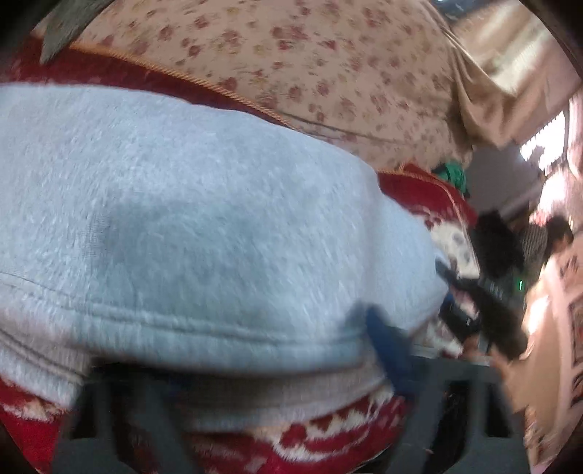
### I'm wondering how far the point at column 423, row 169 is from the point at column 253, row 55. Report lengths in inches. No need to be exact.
roughly 21 in

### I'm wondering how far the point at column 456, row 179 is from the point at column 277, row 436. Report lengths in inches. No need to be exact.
roughly 32 in

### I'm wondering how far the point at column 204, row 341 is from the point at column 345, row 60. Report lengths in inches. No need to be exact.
roughly 20 in

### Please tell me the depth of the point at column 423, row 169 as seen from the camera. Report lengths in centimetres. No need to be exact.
roughly 54 cm

